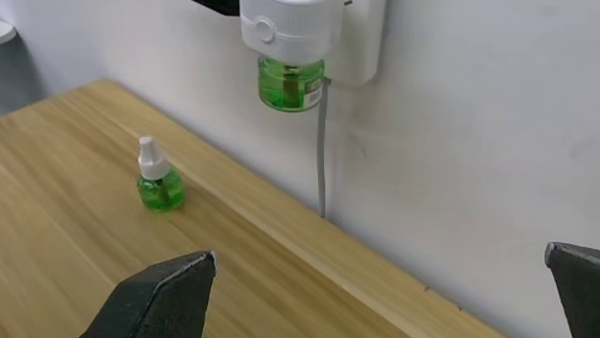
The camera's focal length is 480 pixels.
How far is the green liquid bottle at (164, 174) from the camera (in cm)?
49.3
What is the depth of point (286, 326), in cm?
42.8
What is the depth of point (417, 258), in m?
0.498
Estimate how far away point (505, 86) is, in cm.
32.7
